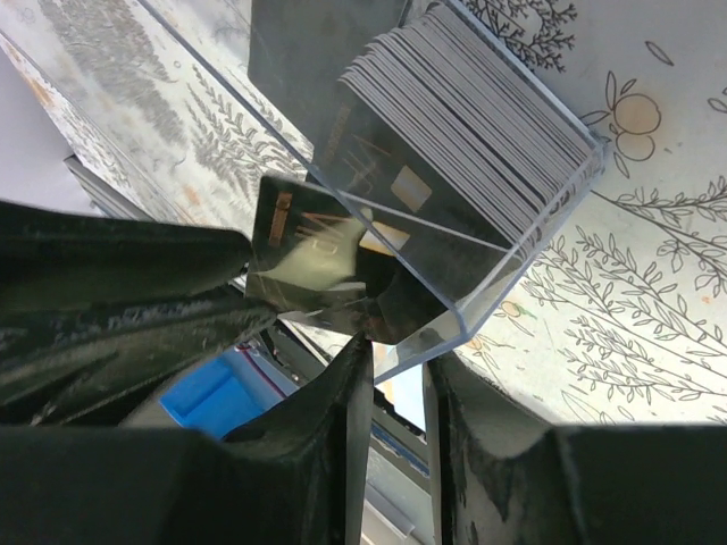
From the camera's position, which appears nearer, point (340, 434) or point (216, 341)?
point (340, 434)

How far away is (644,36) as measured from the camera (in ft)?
0.31

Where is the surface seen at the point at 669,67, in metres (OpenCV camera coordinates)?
(0.061, -0.041, 0.094)

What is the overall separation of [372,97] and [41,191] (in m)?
0.71

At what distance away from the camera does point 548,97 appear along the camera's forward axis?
0.12 meters

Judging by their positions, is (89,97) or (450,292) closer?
(450,292)

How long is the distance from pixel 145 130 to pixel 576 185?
12.68 inches

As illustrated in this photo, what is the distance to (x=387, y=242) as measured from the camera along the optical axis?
11.9cm

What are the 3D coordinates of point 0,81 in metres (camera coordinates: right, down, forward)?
(-0.405, -0.214, 0.581)

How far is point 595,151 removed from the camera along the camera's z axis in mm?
113

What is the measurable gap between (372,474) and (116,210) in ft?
1.50

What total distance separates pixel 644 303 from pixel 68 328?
0.14 meters

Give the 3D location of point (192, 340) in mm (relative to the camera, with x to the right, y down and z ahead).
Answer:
(-37, 15, 110)

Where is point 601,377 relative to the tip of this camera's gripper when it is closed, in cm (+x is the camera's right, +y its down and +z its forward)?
(7.6, 1.8, 2.3)

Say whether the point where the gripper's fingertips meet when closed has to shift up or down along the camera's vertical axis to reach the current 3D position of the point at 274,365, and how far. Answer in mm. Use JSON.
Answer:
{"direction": "down", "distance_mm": 83}

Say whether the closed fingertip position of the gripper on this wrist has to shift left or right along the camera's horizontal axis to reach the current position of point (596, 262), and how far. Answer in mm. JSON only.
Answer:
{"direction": "right", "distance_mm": 58}

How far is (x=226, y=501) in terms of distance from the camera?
40mm

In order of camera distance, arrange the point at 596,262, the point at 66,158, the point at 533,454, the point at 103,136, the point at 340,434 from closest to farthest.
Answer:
the point at 533,454 → the point at 340,434 → the point at 596,262 → the point at 103,136 → the point at 66,158

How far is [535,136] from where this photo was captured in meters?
0.11

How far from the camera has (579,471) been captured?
31 mm

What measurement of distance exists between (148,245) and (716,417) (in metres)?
0.17

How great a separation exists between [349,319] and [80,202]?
69.6 cm

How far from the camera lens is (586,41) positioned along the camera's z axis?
0.10m

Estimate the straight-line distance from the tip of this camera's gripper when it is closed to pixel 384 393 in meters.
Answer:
0.22

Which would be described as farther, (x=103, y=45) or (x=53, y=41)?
(x=53, y=41)

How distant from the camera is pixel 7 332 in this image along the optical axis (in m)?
0.09

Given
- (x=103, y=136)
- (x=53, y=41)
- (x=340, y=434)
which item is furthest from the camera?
(x=103, y=136)
